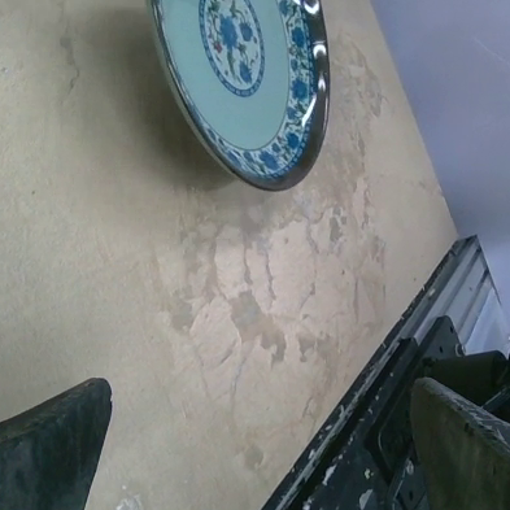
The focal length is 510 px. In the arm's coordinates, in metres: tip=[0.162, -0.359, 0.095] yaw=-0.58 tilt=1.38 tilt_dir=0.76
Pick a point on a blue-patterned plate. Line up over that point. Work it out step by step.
Blue-patterned plate: pixel (243, 51)
Going straight down, the gripper lands at: (105, 427)
Gap right in the image ~ 0.013 m
Gap up in the image ~ 0.181 m
Image right, in the arm's axes = (cos(yaw), sin(yaw)) = (cos(-0.58), sin(-0.58)) = (0.836, -0.548)
Image up, in the arm's axes = (-sin(yaw), cos(yaw)) = (0.548, 0.836)
Move = gap right * image right + gap up * image up = 0.013 * (0.836, -0.548) + 0.181 * (0.548, 0.836) = (0.110, 0.144) m
New position = tip + move = (0.162, -0.359) + (0.110, 0.144) = (0.272, -0.215) m
Length of the move = sqrt(0.110**2 + 0.144**2) = 0.181 m
Lined up before moving (within 0.02 m)? 0.181 >= 0.02, so no
